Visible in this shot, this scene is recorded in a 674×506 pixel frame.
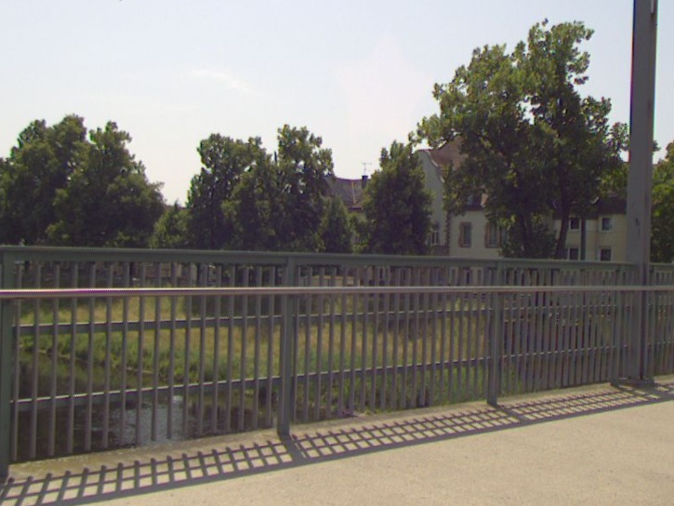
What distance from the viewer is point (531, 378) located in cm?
869

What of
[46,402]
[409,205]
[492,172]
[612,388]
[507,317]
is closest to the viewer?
[46,402]

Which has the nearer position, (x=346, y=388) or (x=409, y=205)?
(x=346, y=388)

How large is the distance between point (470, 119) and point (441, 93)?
6158 mm

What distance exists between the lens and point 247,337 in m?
6.40

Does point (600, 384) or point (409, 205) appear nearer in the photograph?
point (600, 384)

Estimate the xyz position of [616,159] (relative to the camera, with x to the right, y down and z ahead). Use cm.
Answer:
(1809, -582, 5980)

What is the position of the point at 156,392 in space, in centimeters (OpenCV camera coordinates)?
(-117, 88, 599)

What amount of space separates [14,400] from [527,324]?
4963mm

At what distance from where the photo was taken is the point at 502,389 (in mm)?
8381

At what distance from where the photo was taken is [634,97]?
33.1ft

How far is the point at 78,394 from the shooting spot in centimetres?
561

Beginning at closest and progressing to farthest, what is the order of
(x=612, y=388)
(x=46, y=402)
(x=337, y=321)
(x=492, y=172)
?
(x=46, y=402) → (x=337, y=321) → (x=612, y=388) → (x=492, y=172)

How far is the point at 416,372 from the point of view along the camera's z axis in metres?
7.63

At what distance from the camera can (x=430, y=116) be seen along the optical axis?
6055 centimetres

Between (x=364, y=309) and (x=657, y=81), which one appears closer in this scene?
(x=364, y=309)

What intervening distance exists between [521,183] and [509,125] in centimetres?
434

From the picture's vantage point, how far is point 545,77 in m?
64.0

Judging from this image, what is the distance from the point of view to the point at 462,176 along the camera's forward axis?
6741cm

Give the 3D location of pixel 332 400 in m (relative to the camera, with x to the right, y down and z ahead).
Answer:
(-0.04, 1.08, 7.00)

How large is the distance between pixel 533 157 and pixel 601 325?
52.0 m

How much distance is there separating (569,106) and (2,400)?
59.5 meters

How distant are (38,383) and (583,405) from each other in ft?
16.3
